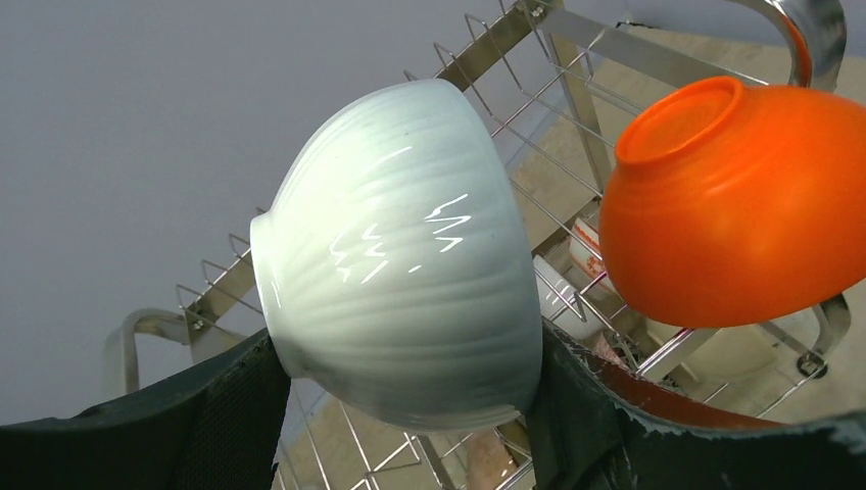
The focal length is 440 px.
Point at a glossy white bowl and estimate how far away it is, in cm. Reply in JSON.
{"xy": [395, 276], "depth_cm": 9.8}
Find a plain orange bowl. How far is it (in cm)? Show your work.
Location: (731, 230)
Edges: (732, 78), (732, 325)
Span in pixels = 325 - 78 = 247 px
Real span ≈ 8.6 cm
Depth = focal length * real span / span in pixels = 440 * 8.6 / 247 = 15.3 cm
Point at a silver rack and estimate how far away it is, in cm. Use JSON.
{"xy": [584, 50], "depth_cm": 30.9}
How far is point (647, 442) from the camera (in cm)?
6.3
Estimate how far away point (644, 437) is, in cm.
6.4
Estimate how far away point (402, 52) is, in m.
0.549
